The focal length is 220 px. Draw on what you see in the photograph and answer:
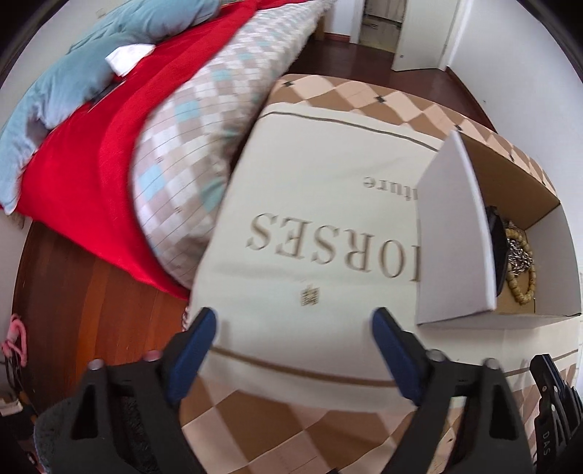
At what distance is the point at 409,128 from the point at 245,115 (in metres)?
0.210

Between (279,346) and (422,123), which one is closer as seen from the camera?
(279,346)

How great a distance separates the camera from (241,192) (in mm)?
174

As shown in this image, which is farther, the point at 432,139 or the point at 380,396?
the point at 432,139

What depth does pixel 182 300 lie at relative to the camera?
584 millimetres

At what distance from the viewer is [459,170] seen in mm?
103

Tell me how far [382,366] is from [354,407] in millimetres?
34

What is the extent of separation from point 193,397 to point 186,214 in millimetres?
168

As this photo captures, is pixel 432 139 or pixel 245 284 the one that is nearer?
pixel 245 284

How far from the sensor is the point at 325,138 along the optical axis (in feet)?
0.642

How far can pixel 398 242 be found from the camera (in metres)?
0.156

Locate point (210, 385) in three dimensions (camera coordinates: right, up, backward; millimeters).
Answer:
(-56, -92, -121)

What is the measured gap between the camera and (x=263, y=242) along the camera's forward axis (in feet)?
0.516

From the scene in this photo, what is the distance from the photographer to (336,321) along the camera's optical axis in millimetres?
137

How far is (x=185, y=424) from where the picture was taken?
0.109 metres

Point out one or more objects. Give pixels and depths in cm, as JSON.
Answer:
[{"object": "box wall", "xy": [455, 234], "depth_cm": 10.6}]

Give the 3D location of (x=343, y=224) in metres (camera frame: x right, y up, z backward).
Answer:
(0.037, 0.017, -0.162)

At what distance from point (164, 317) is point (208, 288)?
559 mm
